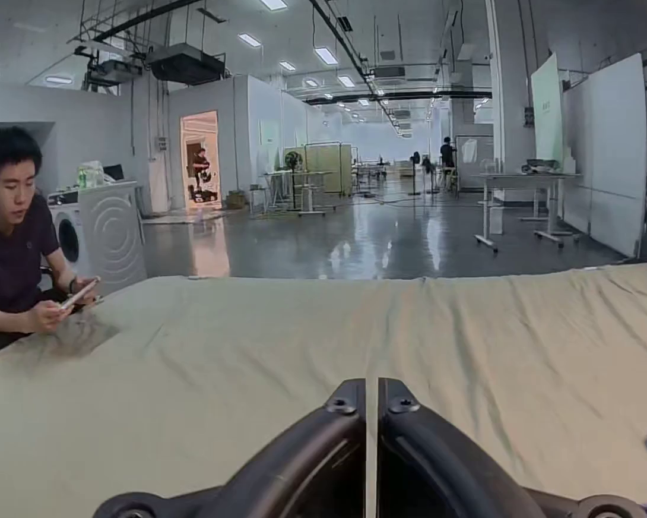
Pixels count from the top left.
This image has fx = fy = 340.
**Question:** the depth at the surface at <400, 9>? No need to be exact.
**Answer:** 5.8 m

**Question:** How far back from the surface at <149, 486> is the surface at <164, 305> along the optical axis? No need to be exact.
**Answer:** 0.6 m

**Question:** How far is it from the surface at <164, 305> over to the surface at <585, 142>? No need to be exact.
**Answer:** 4.0 m

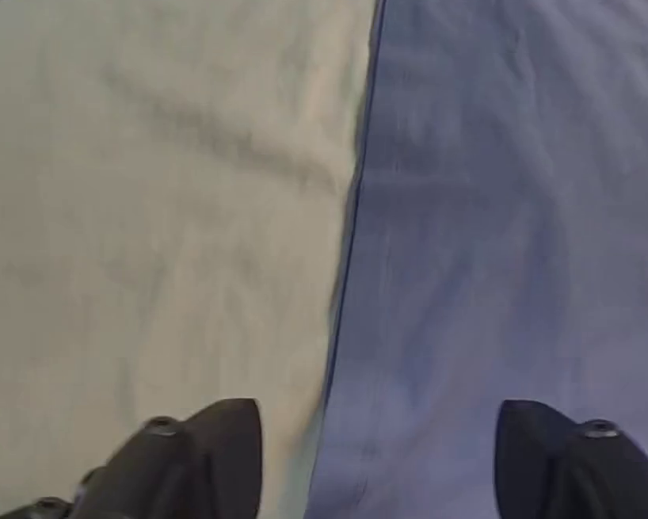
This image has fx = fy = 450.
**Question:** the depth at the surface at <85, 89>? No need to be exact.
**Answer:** 0.3 m

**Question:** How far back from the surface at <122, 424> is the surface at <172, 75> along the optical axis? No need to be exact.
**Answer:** 0.1 m

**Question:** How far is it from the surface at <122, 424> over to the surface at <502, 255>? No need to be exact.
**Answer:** 0.2 m

